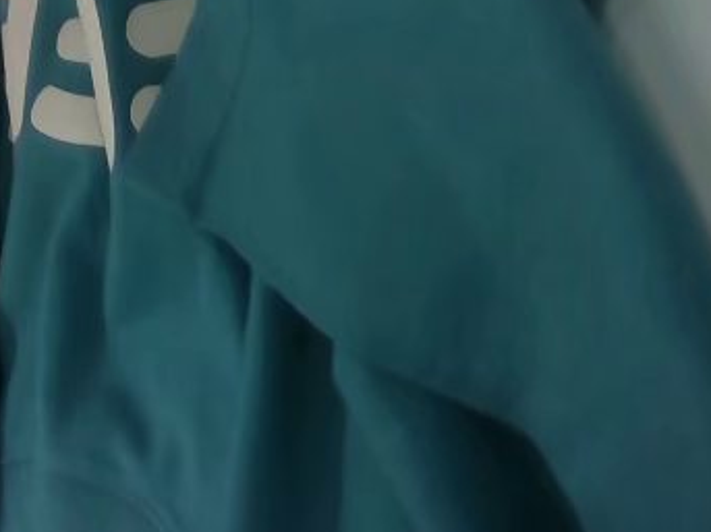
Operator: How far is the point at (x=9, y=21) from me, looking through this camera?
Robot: That's 35.1cm.
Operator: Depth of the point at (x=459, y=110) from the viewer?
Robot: Approximately 23.4cm.
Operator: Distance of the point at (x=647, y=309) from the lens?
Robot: Looks like 20.7cm.
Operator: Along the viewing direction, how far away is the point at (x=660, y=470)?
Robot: It's 20.6cm away.
